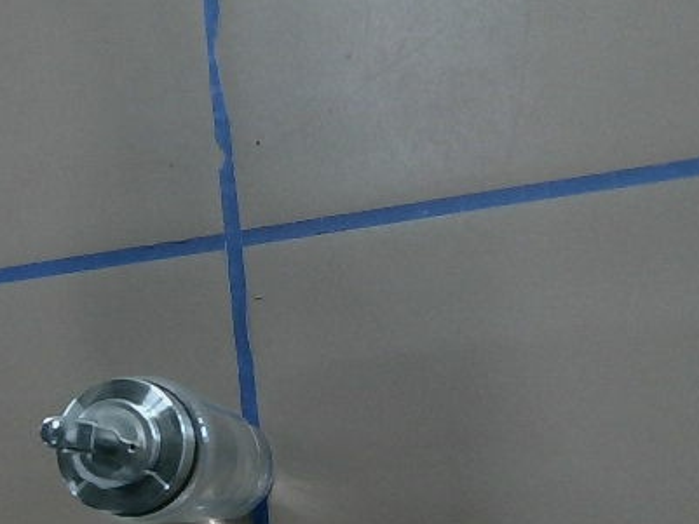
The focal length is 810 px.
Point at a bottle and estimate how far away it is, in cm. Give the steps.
Location: (147, 453)
Opposite edges: (156, 378), (156, 521)
Apparent size = 521 - 378 = 143 px
True size: about 5.5 cm
Distance from the camera = focal length * true size / apparent size = 810 * 5.5 / 143 = 31.2 cm
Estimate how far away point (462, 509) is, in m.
0.44
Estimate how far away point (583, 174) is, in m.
0.45
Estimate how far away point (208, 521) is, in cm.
45.8
